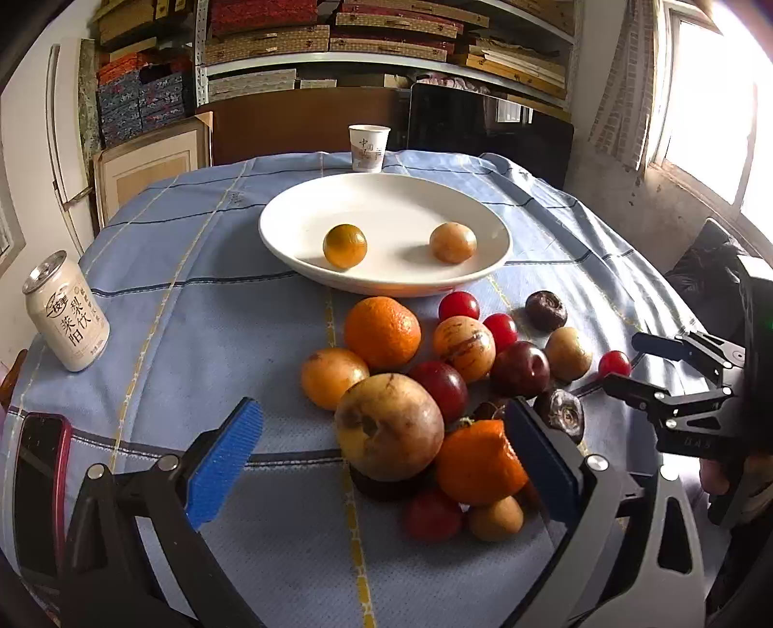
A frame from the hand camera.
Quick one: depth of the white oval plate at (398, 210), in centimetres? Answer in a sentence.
The camera is separated from the white oval plate at (398, 210) by 36.0 centimetres.
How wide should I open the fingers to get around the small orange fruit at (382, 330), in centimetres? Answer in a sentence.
Width-wise, the small orange fruit at (382, 330) comes in at 4.5 centimetres.
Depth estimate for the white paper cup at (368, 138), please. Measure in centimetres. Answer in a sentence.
The range from the camera to the white paper cup at (368, 138) is 43.4 centimetres.
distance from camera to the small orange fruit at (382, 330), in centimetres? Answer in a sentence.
From where the picture was taken, the small orange fruit at (382, 330) is about 16.5 centimetres away.
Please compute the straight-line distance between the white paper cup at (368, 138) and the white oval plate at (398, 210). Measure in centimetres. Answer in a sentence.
The 3D distance between the white paper cup at (368, 138) and the white oval plate at (398, 210) comes to 18.6 centimetres.
